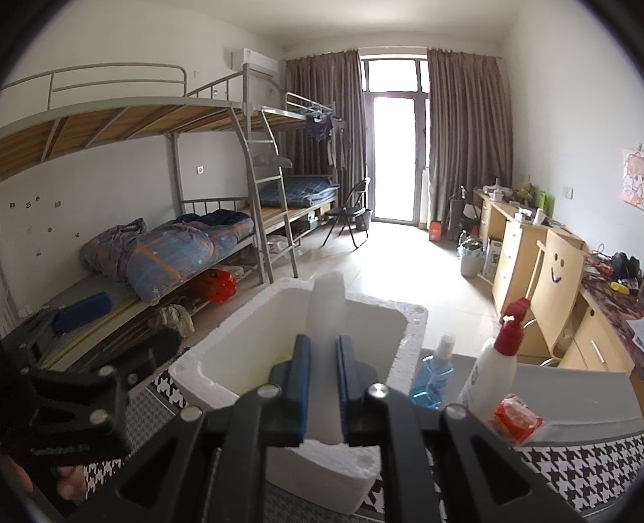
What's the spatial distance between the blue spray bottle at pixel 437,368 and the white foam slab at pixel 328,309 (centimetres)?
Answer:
18.5 cm
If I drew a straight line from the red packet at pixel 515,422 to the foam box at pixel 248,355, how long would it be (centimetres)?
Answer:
33.9 cm
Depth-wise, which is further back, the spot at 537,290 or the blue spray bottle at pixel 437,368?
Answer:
the spot at 537,290
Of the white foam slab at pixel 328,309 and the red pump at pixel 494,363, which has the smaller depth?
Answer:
the white foam slab
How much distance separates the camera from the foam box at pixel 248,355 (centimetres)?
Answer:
23.6 cm
